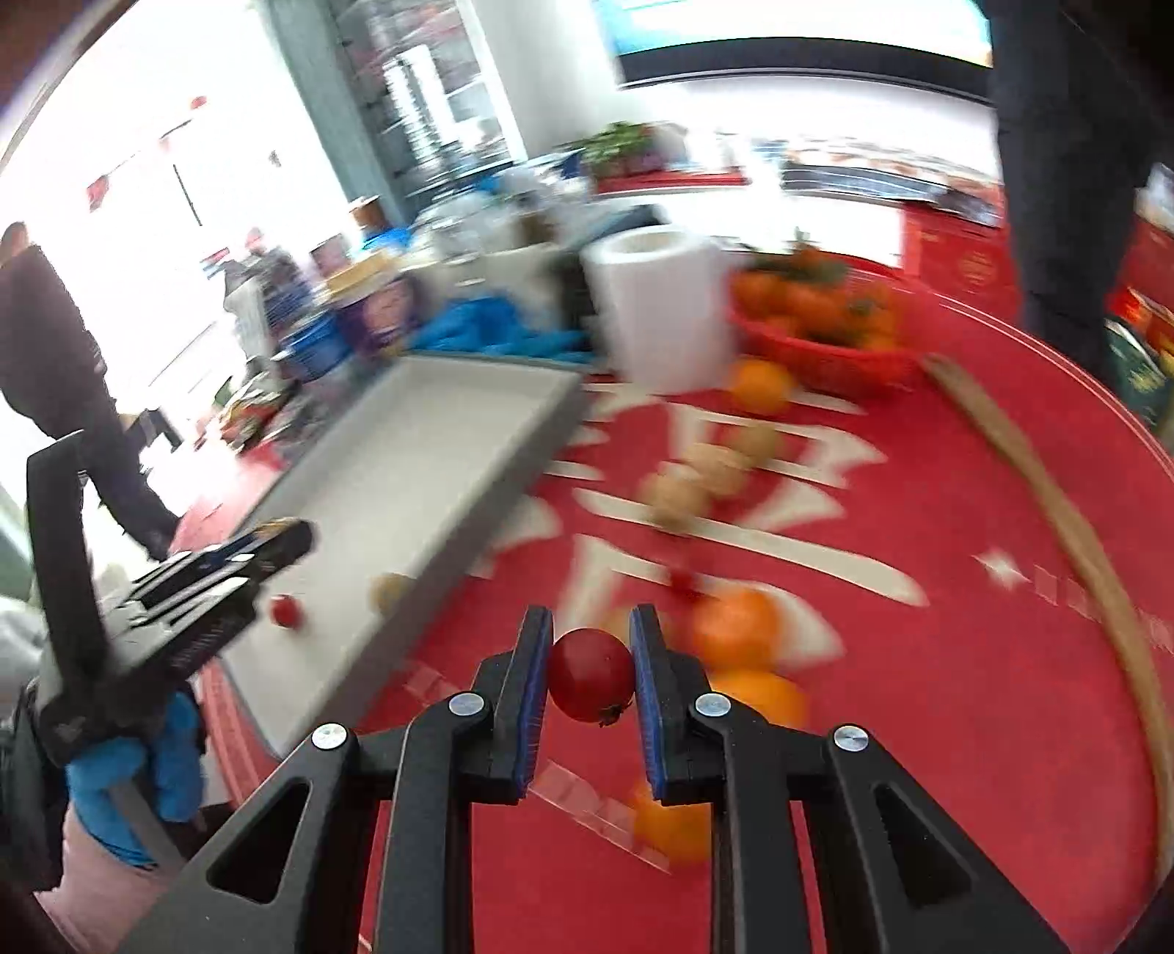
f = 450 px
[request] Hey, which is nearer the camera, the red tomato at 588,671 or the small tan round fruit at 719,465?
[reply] the red tomato
